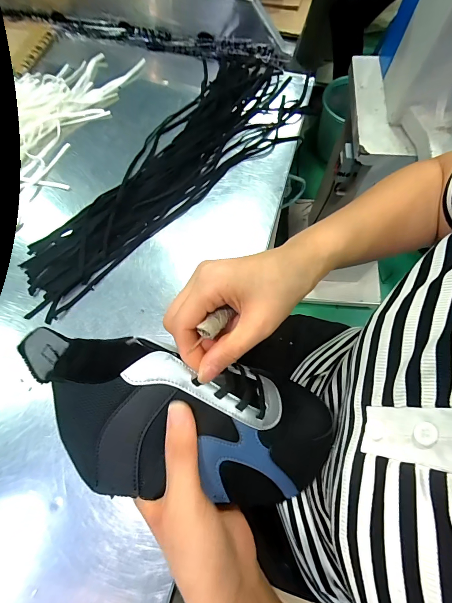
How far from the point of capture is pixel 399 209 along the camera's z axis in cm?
28.5

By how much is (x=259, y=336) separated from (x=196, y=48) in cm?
58.8

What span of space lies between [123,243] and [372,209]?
0.31 metres

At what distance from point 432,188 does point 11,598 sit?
1.845ft

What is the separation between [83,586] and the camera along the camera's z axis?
305 mm

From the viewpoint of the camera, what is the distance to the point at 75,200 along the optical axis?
0.45 m

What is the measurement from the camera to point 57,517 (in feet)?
1.08

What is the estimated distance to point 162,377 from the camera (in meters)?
0.22

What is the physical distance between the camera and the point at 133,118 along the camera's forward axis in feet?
1.66

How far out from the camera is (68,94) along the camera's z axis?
511 mm

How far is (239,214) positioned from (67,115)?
0.33 m

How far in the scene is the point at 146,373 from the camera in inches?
8.67

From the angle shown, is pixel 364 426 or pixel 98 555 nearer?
pixel 364 426

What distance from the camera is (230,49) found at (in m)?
0.54

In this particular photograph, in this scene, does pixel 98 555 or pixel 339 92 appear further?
pixel 339 92

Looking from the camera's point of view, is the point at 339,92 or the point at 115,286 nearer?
the point at 115,286

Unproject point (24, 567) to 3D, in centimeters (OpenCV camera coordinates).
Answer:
(-20.3, 26.8, 31.1)

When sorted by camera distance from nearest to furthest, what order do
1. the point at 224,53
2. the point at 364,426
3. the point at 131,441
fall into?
the point at 364,426 < the point at 131,441 < the point at 224,53

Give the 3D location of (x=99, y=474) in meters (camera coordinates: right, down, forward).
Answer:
(-0.085, 0.117, 0.209)

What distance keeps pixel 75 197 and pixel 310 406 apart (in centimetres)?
42.7

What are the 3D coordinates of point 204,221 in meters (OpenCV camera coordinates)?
(-0.031, -0.114, 0.442)

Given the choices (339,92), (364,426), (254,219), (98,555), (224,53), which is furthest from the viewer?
(339,92)

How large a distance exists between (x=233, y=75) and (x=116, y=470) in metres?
0.59
